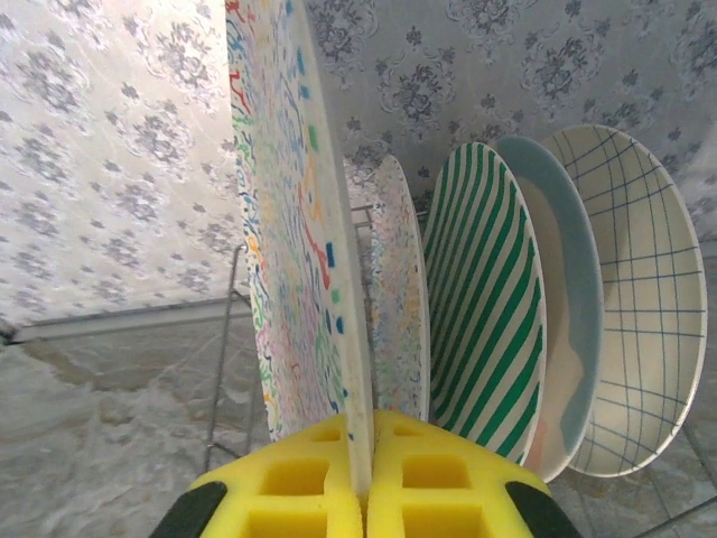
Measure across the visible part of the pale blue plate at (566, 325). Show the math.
Actual size ≈ 18.1 cm
Edge pixels: (543, 146), (571, 460)
Size in pixels = sqrt((571 - 543)^2 + (460 - 146)^2) = 315 px
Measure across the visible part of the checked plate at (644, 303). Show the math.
Actual size ≈ 20.0 cm
Edge pixels: (618, 131), (644, 465)
Size in pixels = sqrt((644 - 618)^2 + (465 - 131)^2) = 335 px
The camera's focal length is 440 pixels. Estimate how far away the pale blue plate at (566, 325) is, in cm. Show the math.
Depth = focal length * actual size / size in pixels = 440 * 18.1 / 315 = 25.3 cm
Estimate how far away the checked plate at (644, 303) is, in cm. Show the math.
Depth = focal length * actual size / size in pixels = 440 * 20.0 / 335 = 26.3 cm
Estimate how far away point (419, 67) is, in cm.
34.6
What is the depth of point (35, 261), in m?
0.506
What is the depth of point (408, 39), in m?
0.329
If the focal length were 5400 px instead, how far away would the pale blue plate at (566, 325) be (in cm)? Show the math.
Depth = focal length * actual size / size in pixels = 5400 * 18.1 / 315 = 310.3 cm
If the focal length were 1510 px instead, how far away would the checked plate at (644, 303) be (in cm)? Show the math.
Depth = focal length * actual size / size in pixels = 1510 * 20.0 / 335 = 90.1 cm
